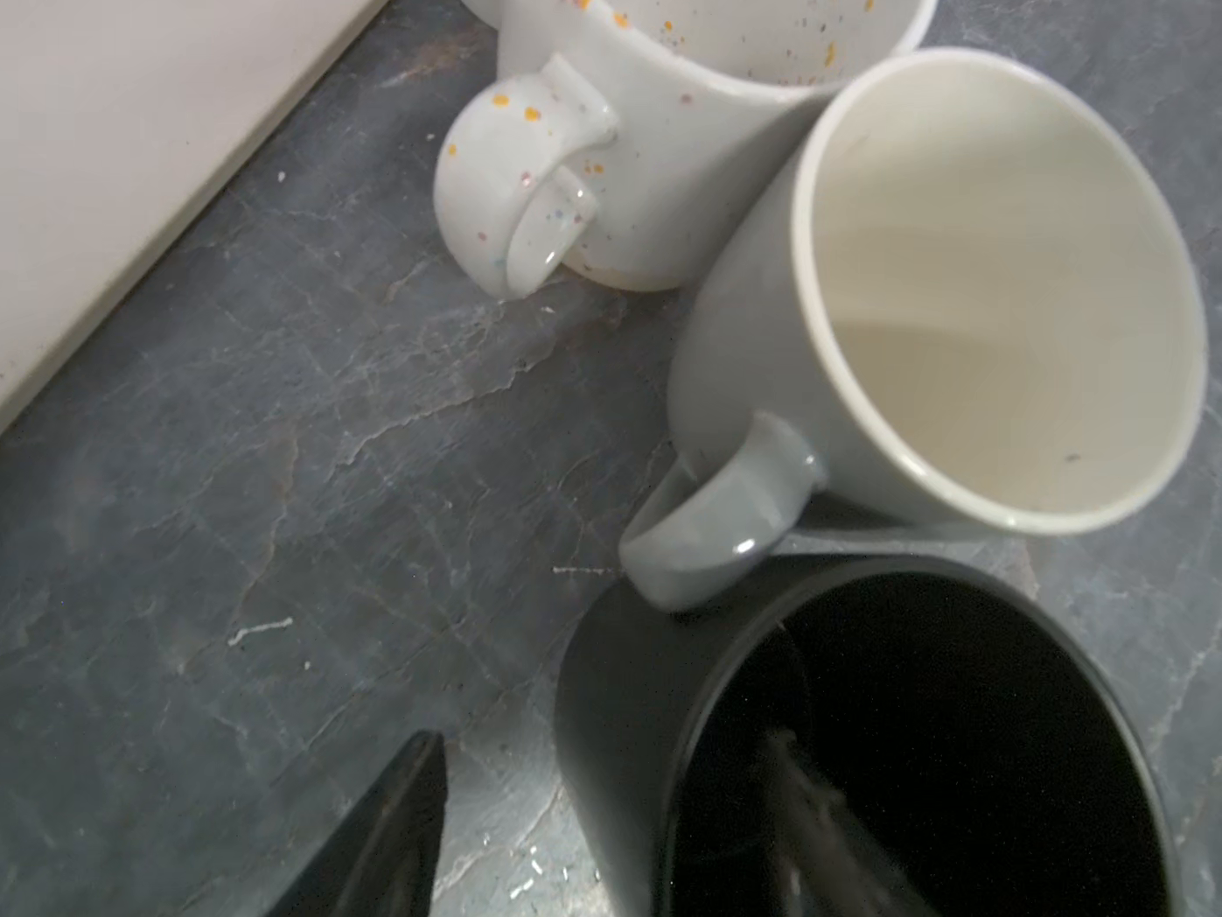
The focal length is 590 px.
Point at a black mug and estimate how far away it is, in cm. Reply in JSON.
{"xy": [988, 772], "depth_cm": 11.5}
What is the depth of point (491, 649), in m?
0.163
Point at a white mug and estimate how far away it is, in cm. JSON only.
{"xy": [935, 203], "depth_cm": 13.2}
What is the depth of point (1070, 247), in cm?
12.2
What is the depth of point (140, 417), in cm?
15.6
